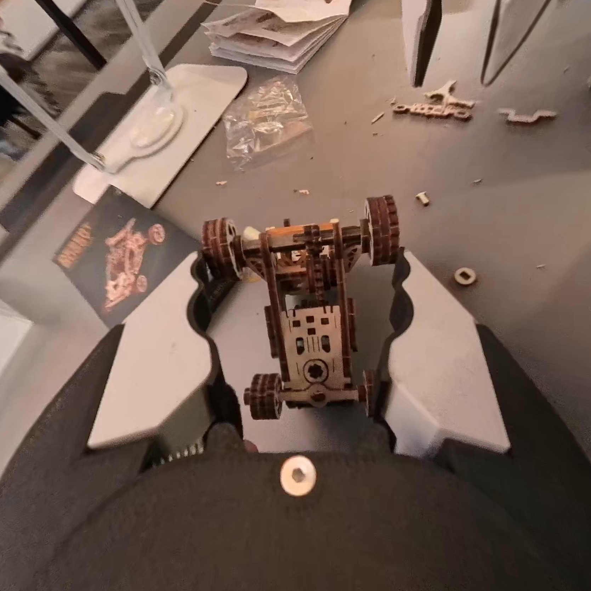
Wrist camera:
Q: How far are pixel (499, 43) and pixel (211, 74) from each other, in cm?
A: 34.5cm
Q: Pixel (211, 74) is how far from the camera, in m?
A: 0.337m
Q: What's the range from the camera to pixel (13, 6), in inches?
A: 104.2in
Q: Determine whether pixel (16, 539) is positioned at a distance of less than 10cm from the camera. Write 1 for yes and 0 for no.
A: 1
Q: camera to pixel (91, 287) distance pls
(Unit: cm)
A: 24.2cm
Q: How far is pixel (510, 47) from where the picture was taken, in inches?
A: 4.1in
